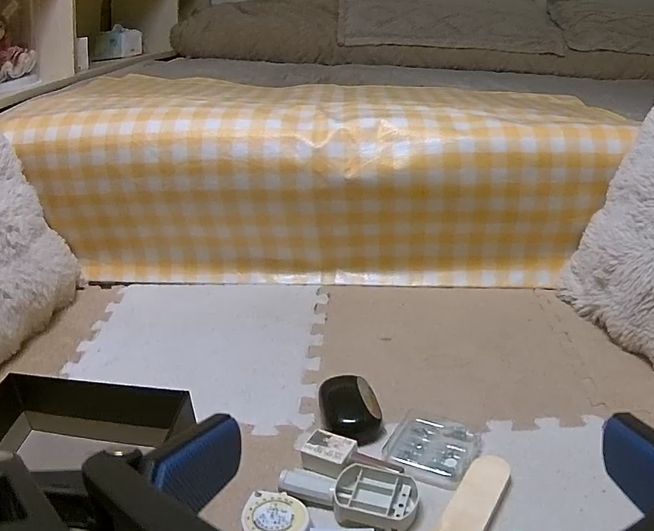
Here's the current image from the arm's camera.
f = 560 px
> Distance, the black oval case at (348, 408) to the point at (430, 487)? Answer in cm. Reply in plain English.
It's about 10 cm.
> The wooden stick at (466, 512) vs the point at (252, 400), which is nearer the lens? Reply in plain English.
The wooden stick at (466, 512) is closest.
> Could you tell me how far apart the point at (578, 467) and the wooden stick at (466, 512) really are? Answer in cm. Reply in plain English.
12 cm
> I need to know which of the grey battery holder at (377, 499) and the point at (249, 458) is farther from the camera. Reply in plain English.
The point at (249, 458) is the farther one.
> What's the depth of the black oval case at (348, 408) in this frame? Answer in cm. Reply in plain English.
Around 49 cm.
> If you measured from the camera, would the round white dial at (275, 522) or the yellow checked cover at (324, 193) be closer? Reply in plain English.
The round white dial, by the look of it.
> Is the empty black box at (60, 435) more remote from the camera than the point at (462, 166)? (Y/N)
N
